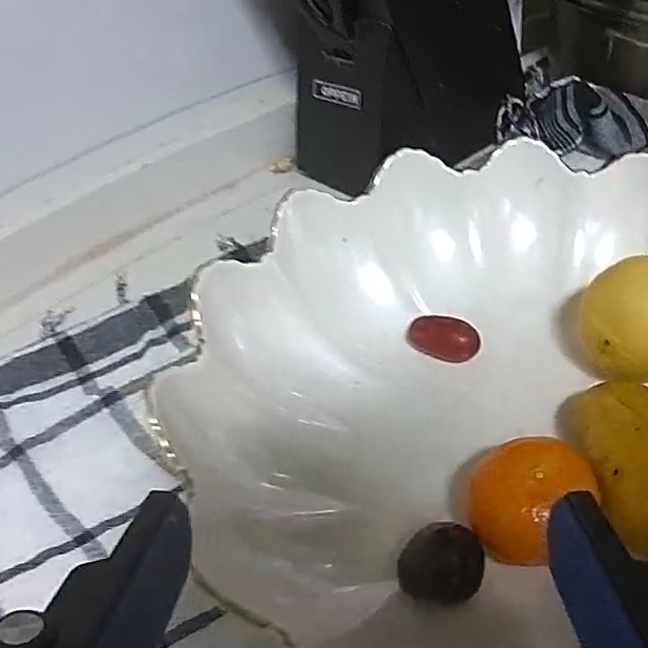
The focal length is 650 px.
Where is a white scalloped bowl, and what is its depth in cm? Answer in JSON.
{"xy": [334, 293], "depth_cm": 29.6}
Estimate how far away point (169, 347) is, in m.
0.323
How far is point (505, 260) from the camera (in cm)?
31.9
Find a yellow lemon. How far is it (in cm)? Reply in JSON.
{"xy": [641, 302], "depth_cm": 24.8}
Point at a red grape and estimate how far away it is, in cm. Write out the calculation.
Location: (443, 337)
Endpoints: (408, 328), (480, 348)
Size in the image = √((480 - 408)² + (348 - 328)²) = 75 px
Physical size ≈ 3.4 cm
Distance = focal length × physical size / size in the image = 650 × 3.4 / 75 = 29.5 cm
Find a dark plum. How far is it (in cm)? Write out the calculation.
Location: (439, 561)
Endpoints: (396, 564), (484, 564)
Size in the image = 484 - 396 = 88 px
Physical size ≈ 2.9 cm
Distance = focal length × physical size / size in the image = 650 × 2.9 / 88 = 21.4 cm
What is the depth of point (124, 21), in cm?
34.8
